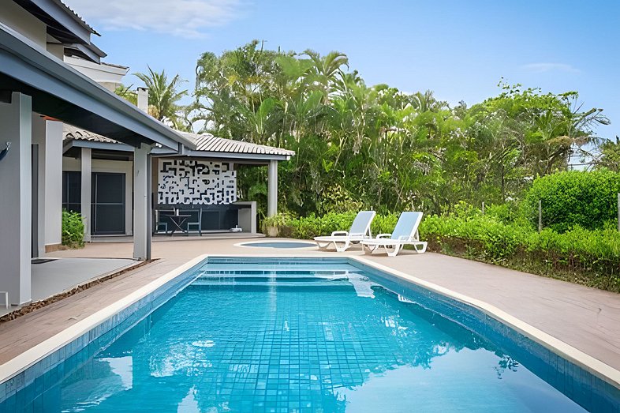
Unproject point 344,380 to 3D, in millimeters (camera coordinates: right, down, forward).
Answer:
(266, 1347, 4199)

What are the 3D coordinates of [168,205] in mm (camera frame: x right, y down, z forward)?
(-5109, -28, 19516)

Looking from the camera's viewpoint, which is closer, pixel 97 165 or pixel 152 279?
pixel 152 279

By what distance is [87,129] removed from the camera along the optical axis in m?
8.59

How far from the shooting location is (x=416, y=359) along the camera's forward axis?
4.79 metres

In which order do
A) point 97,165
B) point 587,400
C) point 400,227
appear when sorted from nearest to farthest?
point 587,400, point 400,227, point 97,165

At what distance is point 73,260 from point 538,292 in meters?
8.26

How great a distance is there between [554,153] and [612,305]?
72.8 ft

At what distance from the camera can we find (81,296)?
21.9 ft

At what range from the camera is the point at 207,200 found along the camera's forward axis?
20.3 m

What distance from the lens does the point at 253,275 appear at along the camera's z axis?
10.2 metres

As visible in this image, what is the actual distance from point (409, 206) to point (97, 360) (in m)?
18.2

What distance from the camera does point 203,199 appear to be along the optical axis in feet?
66.5

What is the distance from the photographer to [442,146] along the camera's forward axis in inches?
922

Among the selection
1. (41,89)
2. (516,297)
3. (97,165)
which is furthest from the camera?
(97,165)

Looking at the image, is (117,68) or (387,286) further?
(117,68)

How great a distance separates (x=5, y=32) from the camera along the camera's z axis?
13.6ft

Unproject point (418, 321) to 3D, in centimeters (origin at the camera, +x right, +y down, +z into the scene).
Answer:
(126, 133, 626)

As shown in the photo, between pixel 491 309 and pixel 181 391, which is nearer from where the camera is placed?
pixel 181 391

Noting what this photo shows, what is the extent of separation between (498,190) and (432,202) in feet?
8.68

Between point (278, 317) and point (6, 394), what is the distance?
11.2 feet

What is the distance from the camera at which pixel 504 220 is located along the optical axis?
47.1 feet

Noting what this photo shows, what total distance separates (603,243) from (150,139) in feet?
24.4
